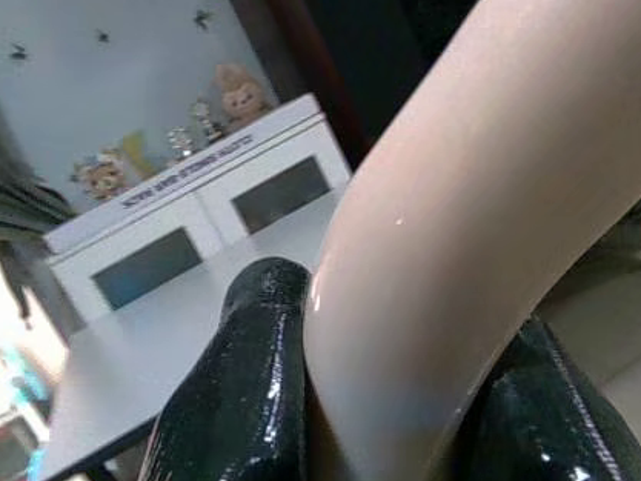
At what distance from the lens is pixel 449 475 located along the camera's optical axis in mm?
69

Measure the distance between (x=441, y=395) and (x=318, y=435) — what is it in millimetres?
15

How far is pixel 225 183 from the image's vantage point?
3.905 ft

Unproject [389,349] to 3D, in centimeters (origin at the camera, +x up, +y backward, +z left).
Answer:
(-1.1, -6.1, -0.7)

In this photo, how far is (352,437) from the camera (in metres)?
0.066

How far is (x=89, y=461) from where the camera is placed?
0.781 metres

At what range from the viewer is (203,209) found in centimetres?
118.1

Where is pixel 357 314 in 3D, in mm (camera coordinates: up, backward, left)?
(-7, -62, -4)

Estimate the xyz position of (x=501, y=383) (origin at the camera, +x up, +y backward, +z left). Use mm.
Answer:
(-15, -63, -18)

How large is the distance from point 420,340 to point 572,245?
0.017m

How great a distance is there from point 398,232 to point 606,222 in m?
0.021

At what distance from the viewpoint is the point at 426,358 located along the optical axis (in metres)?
0.060

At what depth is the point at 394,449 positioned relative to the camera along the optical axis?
0.065 m

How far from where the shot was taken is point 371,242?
2.39 inches

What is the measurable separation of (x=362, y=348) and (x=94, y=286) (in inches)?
46.06

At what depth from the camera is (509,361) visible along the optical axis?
0.064 metres
